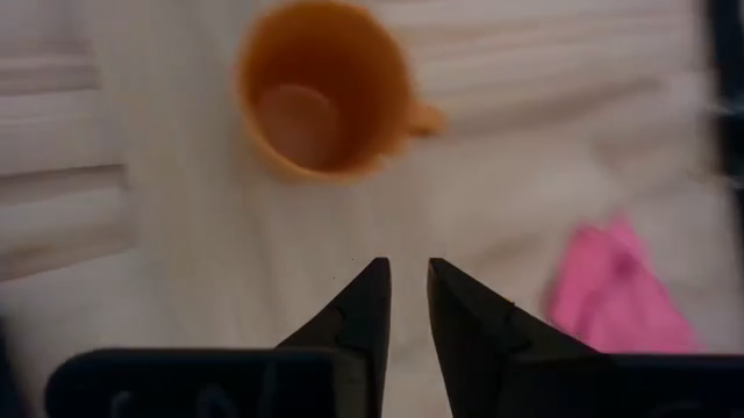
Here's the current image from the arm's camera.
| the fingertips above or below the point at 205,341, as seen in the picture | above |
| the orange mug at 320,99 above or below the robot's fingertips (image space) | above |
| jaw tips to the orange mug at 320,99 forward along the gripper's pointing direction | 18.6 centimeters |
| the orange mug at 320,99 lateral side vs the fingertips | left |
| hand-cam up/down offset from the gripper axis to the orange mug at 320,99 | 4.0 centimeters up |
